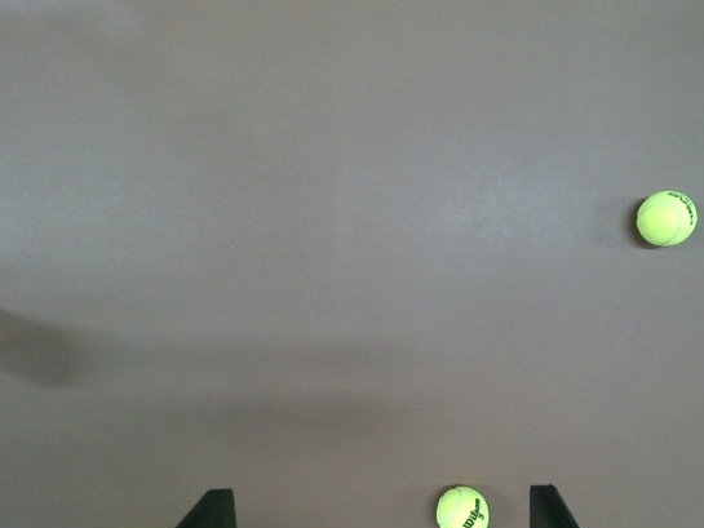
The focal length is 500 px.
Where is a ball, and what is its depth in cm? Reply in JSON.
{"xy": [667, 213], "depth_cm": 58.7}
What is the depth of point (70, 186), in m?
0.64
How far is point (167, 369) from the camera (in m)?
0.66
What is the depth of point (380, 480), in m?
0.68
